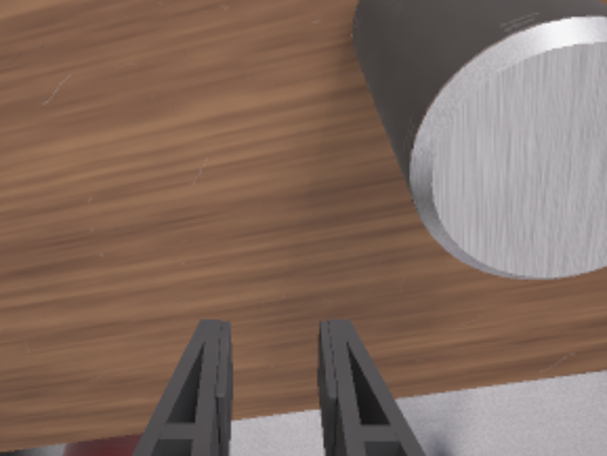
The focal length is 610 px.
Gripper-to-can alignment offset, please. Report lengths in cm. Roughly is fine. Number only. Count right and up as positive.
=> [+5, +4]
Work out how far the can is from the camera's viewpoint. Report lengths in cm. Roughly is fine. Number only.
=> 13
